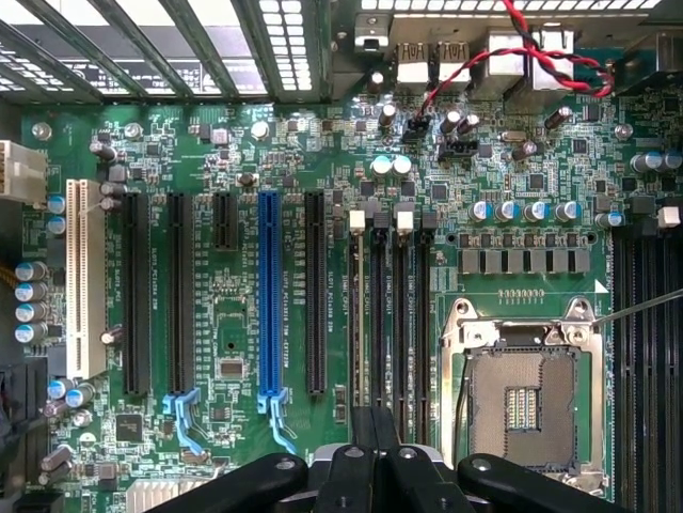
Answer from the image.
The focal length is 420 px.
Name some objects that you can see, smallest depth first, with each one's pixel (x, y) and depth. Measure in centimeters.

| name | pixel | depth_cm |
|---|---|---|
| white PCI slot | [85, 243] | 18.0 |
| silver cylindrical capacitor | [528, 149] | 18.5 |
| silver cylindrical capacitor | [388, 111] | 18.5 |
| silver cylindrical capacitor | [562, 114] | 18.5 |
| silver cylindrical capacitor | [29, 332] | 18.6 |
| silver cylindrical capacitor | [78, 397] | 18.6 |
| silver cylindrical capacitor | [450, 122] | 18.6 |
| silver cylindrical capacitor | [467, 124] | 18.6 |
| black PCIe slot | [315, 217] | 18.7 |
| silver cylindrical capacitor | [104, 152] | 18.7 |
| silver cylindrical capacitor | [35, 311] | 18.7 |
| silver cylindrical capacitor | [36, 270] | 18.8 |
| silver cylindrical capacitor | [534, 212] | 18.9 |
| silver cylindrical capacitor | [478, 211] | 18.9 |
| silver cylindrical capacitor | [567, 212] | 18.9 |
| silver cylindrical capacitor | [62, 454] | 18.9 |
| black RAM slot | [225, 221] | 19.0 |
| silver cylindrical capacitor | [645, 162] | 19.0 |
| black PCIe slot | [180, 302] | 19.1 |
| black PCIe slot | [134, 275] | 19.1 |

